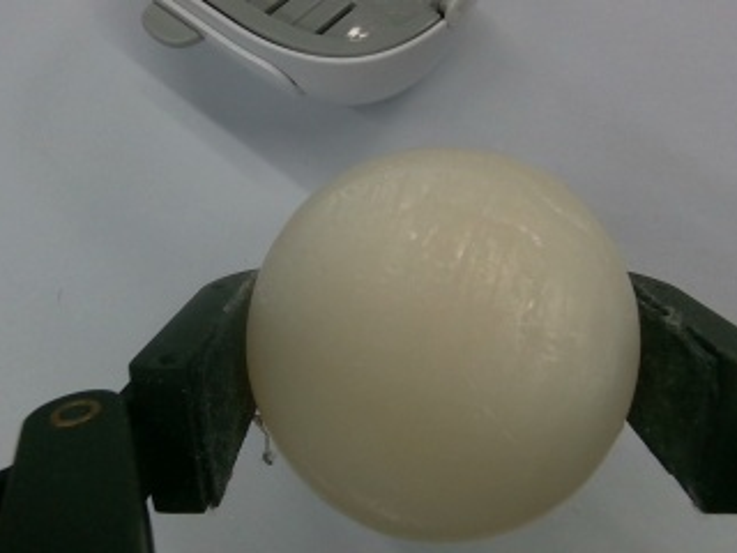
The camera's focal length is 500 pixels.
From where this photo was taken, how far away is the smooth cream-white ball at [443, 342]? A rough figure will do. roughly 7 centimeters
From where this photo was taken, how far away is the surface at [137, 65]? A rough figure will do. roughly 20 centimeters
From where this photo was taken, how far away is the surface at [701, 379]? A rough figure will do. roughly 7 centimeters
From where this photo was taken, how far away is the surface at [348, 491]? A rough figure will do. roughly 8 centimeters
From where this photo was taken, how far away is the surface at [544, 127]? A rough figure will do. roughly 17 centimeters
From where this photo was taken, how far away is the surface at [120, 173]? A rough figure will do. roughly 19 centimeters
